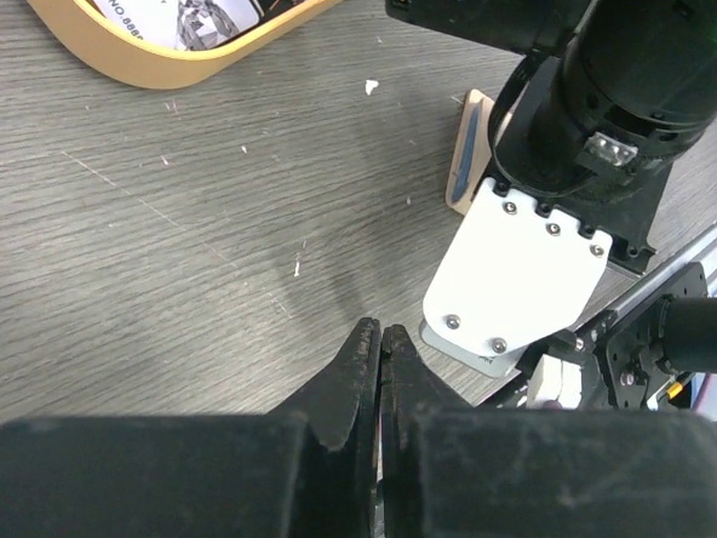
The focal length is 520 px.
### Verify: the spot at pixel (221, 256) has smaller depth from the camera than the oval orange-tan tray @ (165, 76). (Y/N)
N.

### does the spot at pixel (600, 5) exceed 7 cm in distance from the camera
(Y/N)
Y.

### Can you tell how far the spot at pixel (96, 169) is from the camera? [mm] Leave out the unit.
196

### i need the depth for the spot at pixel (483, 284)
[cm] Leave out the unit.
19.6

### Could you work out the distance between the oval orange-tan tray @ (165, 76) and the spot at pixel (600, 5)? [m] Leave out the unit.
0.148

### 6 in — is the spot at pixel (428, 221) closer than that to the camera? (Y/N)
N.

